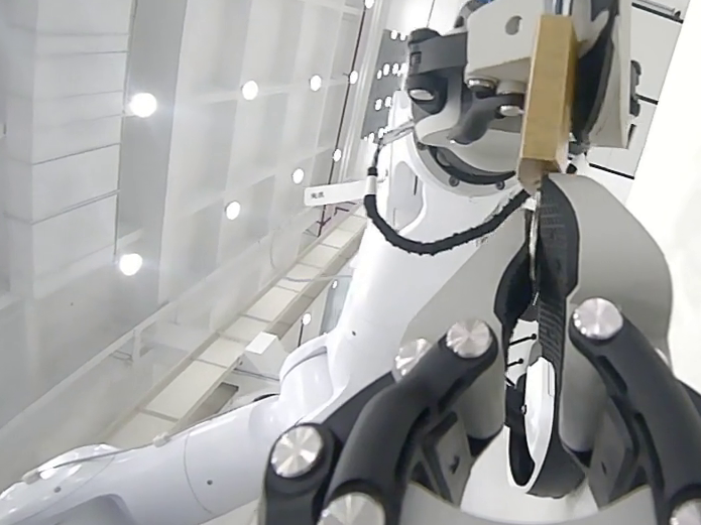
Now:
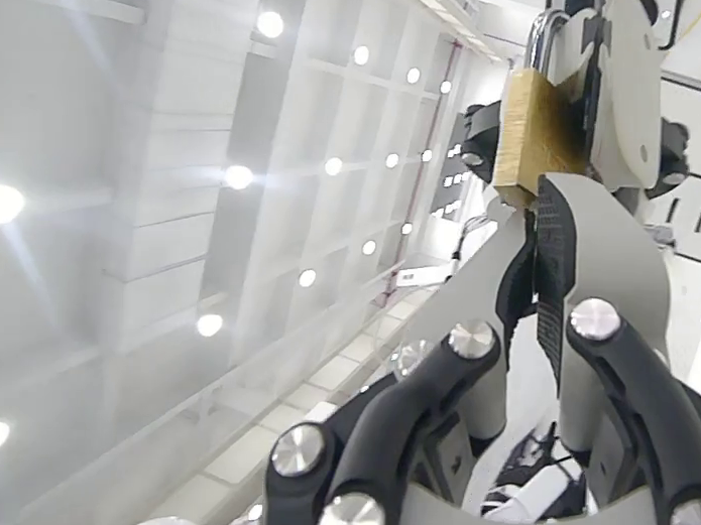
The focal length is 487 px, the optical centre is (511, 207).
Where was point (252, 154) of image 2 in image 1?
[156, 78]
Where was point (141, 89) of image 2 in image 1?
[19, 7]
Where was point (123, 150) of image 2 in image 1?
[7, 79]
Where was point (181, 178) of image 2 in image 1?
[77, 108]
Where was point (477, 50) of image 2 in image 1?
out of view
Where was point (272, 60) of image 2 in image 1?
out of view
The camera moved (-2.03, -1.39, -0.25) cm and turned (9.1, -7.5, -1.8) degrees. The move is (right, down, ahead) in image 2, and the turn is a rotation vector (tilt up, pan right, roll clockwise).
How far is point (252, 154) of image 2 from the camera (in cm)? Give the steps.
In image 1: (156, 78)
Lens distortion: too large to triangulate
Estimated depth ~ 419.8 cm
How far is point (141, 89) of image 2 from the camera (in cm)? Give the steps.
In image 1: (19, 7)
Lens distortion: too large to triangulate
Estimated depth ~ 319.9 cm
